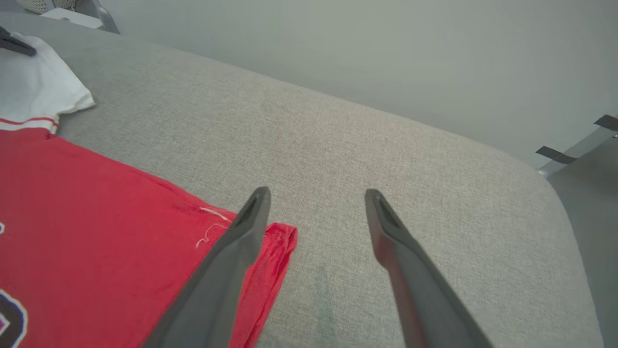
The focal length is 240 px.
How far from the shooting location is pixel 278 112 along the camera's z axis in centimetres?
30.1

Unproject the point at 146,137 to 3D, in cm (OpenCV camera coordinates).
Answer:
(-17.1, -3.8, 24.8)

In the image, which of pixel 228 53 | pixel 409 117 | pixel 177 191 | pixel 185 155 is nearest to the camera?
pixel 177 191

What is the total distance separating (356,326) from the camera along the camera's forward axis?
0.177 m

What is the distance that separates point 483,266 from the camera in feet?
0.713

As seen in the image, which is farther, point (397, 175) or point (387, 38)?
point (387, 38)

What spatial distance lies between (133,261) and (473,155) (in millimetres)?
391

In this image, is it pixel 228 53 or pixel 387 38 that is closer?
pixel 387 38

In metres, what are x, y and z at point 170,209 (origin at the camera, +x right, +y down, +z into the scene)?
(-0.120, 0.031, 0.206)

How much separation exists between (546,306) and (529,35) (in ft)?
1.150

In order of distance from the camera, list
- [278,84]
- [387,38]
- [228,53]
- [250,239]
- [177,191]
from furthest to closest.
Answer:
[228,53] > [387,38] > [278,84] > [177,191] > [250,239]

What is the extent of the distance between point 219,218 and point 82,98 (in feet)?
0.762

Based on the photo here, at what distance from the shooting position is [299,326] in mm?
173

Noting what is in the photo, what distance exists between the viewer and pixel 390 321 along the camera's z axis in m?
0.182

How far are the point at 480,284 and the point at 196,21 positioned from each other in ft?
2.300

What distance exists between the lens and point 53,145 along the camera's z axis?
0.743 ft

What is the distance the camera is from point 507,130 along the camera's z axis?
43.3 centimetres

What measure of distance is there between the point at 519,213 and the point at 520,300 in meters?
0.103

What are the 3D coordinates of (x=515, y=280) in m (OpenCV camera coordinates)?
(0.197, 0.100, 0.215)

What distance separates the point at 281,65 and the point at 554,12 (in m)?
0.460

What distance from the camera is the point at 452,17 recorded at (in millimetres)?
343

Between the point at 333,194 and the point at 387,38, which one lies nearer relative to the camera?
the point at 333,194

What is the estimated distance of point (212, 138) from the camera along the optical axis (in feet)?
0.845
